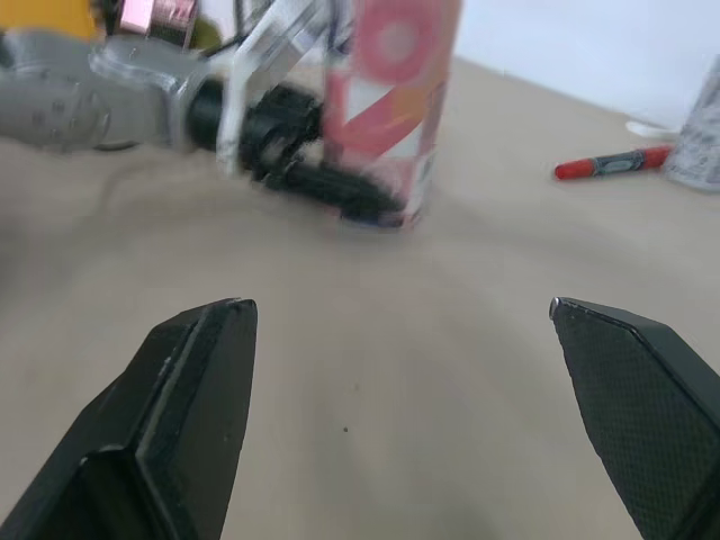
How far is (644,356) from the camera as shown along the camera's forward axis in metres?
0.070

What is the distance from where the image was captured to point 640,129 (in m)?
0.540

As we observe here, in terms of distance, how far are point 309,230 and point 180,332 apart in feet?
0.746

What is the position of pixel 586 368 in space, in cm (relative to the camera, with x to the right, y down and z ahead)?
(4.6, 2.0, 8.9)

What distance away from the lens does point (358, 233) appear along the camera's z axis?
0.298m

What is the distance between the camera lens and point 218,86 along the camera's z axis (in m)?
0.270

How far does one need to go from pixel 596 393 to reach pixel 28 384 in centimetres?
20.2

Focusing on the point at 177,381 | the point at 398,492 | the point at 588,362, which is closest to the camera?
the point at 177,381

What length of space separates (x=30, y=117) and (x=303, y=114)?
0.150 metres

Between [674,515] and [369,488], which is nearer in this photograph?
[674,515]

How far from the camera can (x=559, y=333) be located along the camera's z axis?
0.334 ft

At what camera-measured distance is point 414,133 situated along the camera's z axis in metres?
0.262

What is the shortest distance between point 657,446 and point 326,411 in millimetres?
126

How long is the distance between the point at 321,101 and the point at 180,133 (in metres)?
0.091

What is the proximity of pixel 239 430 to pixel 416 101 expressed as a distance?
0.215 m

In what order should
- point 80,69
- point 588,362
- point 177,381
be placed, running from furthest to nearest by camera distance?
point 80,69
point 588,362
point 177,381

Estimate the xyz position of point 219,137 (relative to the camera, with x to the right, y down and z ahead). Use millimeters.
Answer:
(-84, -79, 262)

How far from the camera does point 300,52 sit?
0.244m

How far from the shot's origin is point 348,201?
10.64 inches

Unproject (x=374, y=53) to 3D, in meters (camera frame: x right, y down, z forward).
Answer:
(0.007, -0.114, 0.230)

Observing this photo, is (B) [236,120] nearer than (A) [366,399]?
No

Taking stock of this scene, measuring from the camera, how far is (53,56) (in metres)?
0.242

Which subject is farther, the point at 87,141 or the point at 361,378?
the point at 87,141
